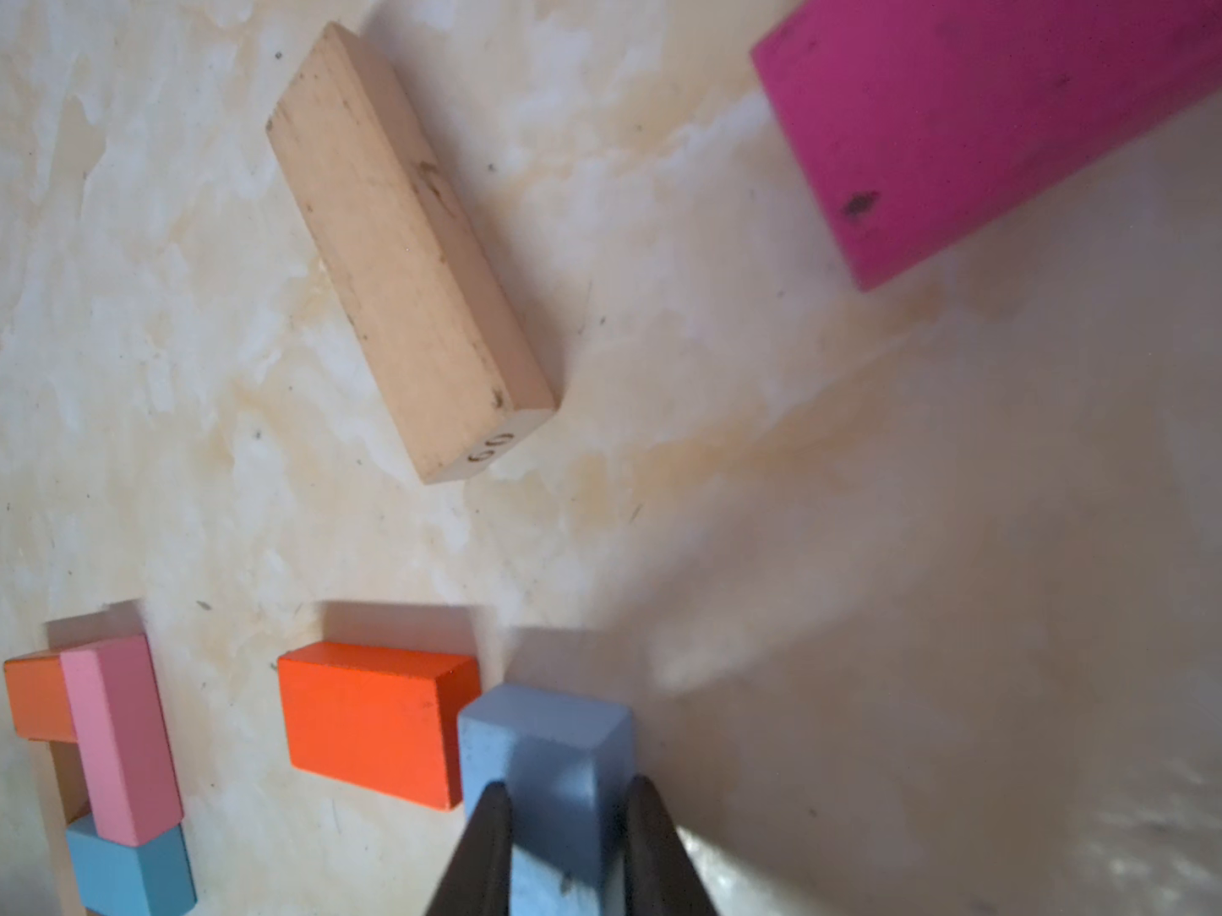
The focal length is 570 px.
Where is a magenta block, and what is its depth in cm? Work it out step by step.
Location: (108, 673)
Opposite edges: (101, 641), (144, 844)
Apparent size = sqrt((144 - 101)^2 + (844 - 641)^2) = 208 px
True size: about 6.1 cm
Distance = focal length * true size / apparent size = 570 * 6.1 / 208 = 16.7 cm
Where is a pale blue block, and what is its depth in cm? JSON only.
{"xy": [137, 885], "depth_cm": 18.3}
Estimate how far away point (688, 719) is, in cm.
9.5
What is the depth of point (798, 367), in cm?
8.1
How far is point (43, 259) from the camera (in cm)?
19.9
